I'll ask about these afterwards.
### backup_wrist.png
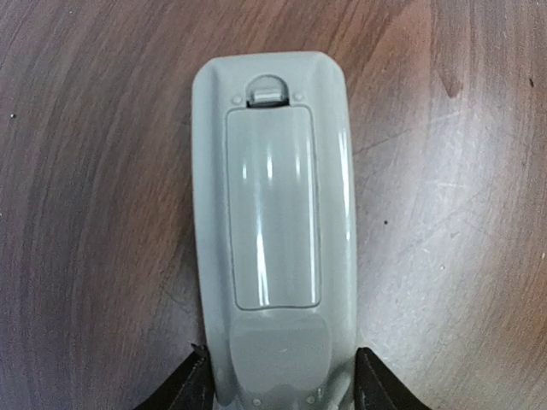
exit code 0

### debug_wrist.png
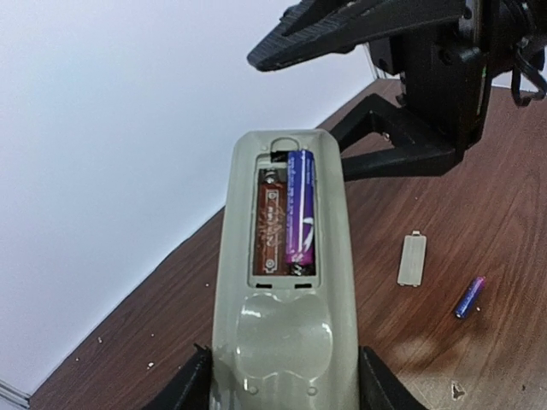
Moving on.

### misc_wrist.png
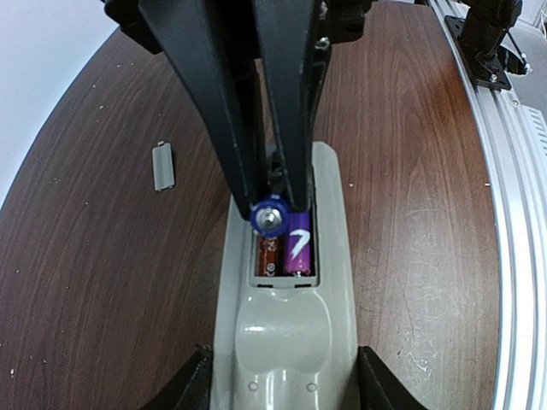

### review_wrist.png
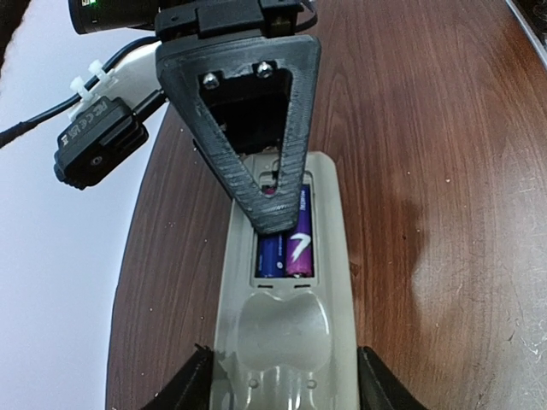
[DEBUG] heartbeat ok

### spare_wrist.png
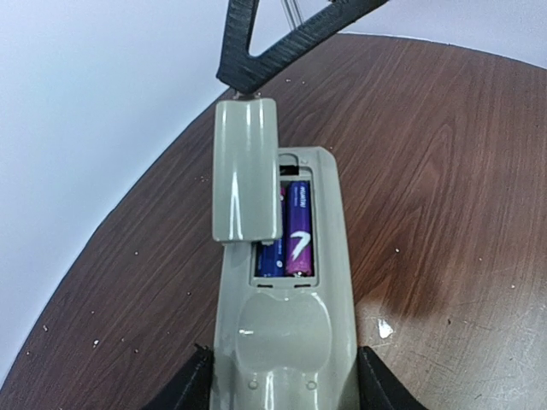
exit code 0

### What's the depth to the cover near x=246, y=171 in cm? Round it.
About 10 cm.

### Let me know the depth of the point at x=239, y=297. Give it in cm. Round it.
About 9 cm.

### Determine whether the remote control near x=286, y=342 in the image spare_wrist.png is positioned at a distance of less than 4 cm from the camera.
No.

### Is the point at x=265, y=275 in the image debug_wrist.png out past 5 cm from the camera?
Yes.

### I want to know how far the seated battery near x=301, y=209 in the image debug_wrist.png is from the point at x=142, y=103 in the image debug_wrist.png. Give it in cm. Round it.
About 42 cm.

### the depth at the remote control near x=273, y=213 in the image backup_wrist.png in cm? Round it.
About 8 cm.

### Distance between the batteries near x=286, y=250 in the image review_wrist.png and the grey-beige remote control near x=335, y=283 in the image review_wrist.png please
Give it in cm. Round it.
About 2 cm.

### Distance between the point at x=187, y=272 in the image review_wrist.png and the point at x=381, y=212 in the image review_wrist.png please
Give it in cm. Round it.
About 27 cm.

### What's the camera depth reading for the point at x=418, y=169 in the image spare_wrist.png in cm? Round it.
About 30 cm.

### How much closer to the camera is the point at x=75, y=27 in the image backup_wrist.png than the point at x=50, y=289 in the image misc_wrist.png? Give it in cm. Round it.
17 cm.

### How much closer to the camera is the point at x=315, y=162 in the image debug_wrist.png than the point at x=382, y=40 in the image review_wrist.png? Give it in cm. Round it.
23 cm.

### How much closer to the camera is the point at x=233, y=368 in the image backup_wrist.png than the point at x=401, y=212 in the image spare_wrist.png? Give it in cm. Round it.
19 cm.

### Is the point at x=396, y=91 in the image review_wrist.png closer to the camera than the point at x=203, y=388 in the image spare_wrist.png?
No.

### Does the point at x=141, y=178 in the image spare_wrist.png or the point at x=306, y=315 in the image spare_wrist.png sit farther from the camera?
The point at x=141, y=178 in the image spare_wrist.png.

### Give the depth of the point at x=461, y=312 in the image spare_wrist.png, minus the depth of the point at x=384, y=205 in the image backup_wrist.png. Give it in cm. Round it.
10 cm.

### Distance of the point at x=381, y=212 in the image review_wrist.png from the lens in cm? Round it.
About 27 cm.

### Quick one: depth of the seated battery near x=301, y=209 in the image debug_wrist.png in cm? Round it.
About 10 cm.

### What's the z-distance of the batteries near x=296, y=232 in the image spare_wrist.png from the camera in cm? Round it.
About 11 cm.

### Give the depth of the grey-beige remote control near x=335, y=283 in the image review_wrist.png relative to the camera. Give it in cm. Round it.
About 10 cm.

